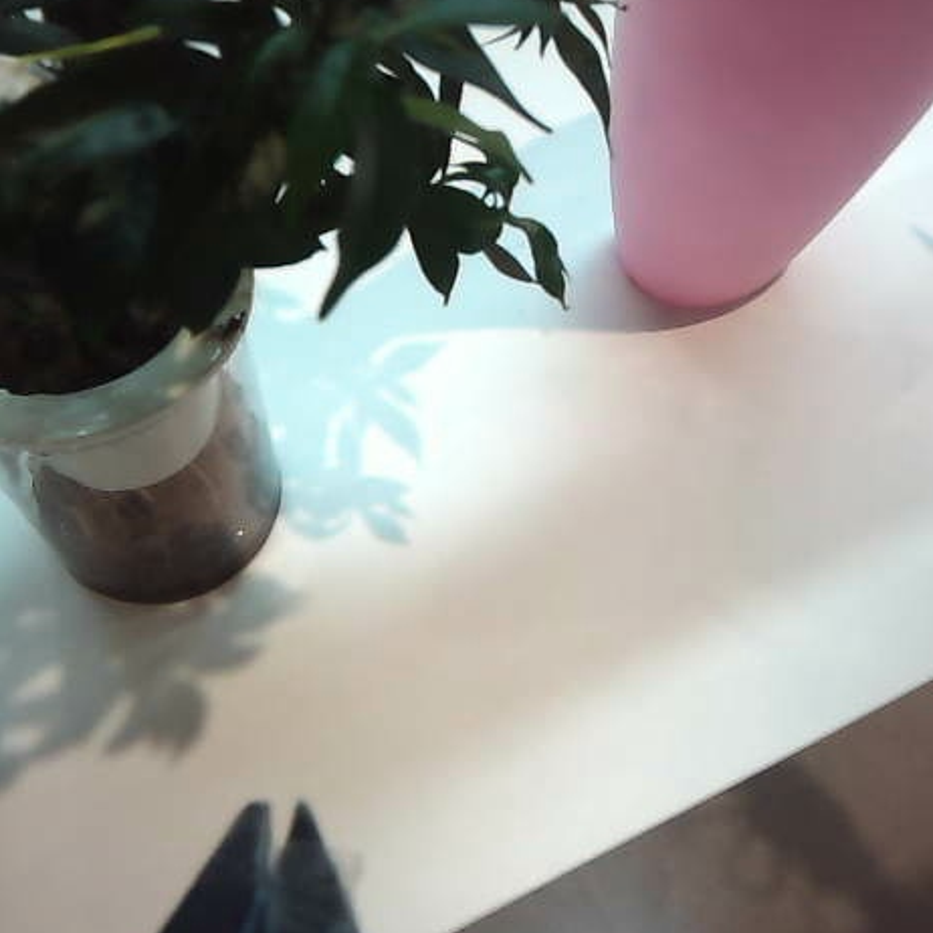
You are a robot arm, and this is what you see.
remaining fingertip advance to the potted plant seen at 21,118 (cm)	4.3
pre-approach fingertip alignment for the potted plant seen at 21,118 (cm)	3.0 left and 6.4 up
